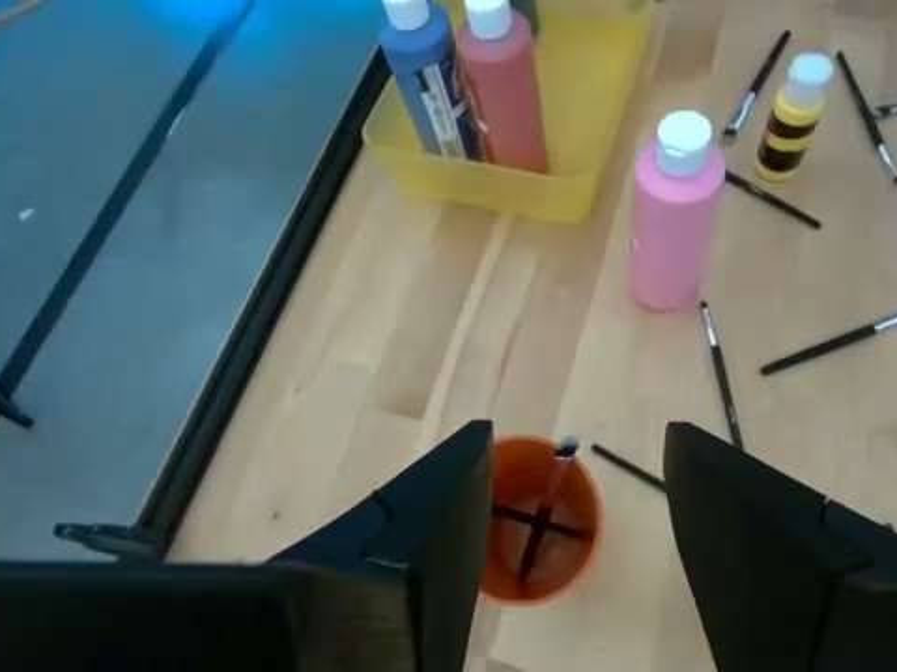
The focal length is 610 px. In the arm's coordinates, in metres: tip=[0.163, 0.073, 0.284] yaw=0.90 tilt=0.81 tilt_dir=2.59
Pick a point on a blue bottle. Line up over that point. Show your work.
Blue bottle: pixel (417, 30)
Spot straight below the gripper: (598, 579)
Offset right in the picture: about -0.097 m
Offset up in the picture: about 0.325 m
Picture right, in the arm's axes = (cos(yaw), sin(yaw)) = (cos(0.90), sin(0.90)) = (0.622, 0.783)
Picture up, in the arm's axes = (-sin(yaw), cos(yaw)) = (-0.783, 0.622)
Move = offset right * picture right + offset up * picture up = -0.097 * (0.622, 0.783) + 0.325 * (-0.783, 0.622) = (-0.315, 0.126) m
Goal = tip + move = (0.163, 0.073) + (-0.315, 0.126) = (-0.152, 0.199) m
Length of the move = sqrt((-0.315)^2 + 0.126^2) = 0.339 m
Lined up already (within 0.02 m)? 0.339 >= 0.02, so no
